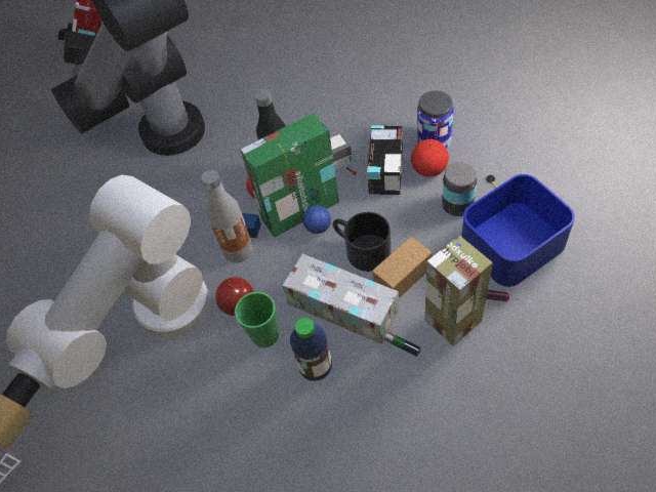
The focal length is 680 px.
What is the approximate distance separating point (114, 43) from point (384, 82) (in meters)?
0.630

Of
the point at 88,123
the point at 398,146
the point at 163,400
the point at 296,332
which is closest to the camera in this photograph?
the point at 296,332

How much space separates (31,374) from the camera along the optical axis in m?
1.101

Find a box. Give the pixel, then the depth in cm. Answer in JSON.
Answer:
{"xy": [456, 289], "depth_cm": 104.7}

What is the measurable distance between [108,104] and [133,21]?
0.371 m

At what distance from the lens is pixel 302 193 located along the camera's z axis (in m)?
1.323

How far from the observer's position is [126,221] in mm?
1060

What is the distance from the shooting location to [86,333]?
1128 millimetres

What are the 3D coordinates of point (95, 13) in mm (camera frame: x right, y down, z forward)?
(-539, -541, 1612)

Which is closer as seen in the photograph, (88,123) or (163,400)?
(163,400)

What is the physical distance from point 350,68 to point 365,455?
933mm

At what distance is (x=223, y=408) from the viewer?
1185 millimetres

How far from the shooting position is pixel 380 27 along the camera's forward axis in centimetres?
170.9

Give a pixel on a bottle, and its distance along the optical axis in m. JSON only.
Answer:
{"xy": [227, 219], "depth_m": 1.237}

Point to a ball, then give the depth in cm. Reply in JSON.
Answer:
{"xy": [317, 219], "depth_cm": 132.8}

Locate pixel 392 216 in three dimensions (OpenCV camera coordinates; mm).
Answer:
(131, -59, 1377)

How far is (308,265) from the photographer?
49.01 inches

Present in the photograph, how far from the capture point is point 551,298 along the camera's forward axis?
1.236 meters

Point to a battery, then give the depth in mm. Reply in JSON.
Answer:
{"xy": [402, 343], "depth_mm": 1198}

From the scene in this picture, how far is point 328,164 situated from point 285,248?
0.191 metres
